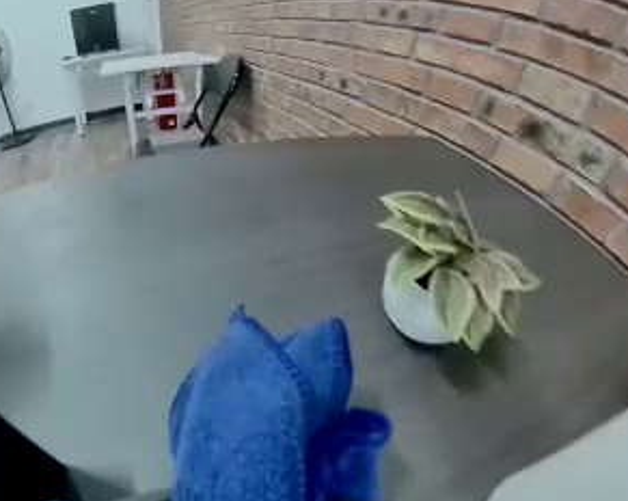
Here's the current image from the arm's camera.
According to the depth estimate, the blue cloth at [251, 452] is 73 mm from the camera.
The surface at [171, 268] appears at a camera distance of 232 mm.
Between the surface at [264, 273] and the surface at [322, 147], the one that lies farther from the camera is the surface at [322, 147].
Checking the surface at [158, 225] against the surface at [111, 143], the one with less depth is the surface at [158, 225].
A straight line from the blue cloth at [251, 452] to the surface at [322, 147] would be 462 mm long.
